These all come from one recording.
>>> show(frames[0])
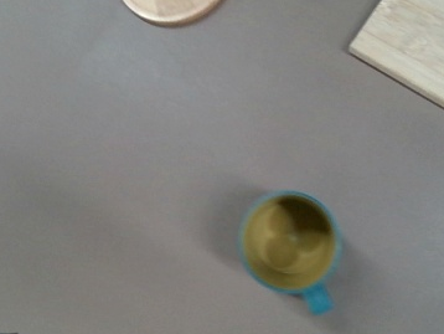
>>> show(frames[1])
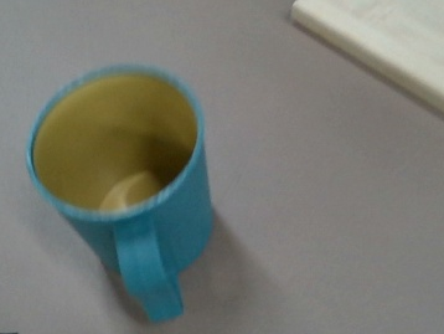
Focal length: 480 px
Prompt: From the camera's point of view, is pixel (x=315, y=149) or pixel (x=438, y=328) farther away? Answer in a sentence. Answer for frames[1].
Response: Between pixel (x=438, y=328) and pixel (x=315, y=149), the one lying at greater depth is pixel (x=315, y=149).

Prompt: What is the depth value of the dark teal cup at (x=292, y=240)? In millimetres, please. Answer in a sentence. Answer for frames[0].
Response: The dark teal cup at (x=292, y=240) is at a depth of 476 millimeters.

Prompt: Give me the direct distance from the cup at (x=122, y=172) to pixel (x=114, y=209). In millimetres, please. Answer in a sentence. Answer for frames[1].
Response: Going straight from the cup at (x=122, y=172) to pixel (x=114, y=209) covers 25 millimeters.

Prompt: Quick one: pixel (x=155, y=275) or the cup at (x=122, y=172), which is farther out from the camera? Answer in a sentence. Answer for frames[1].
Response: Between the cup at (x=122, y=172) and pixel (x=155, y=275), the greater distance from the camera belongs to the cup at (x=122, y=172).

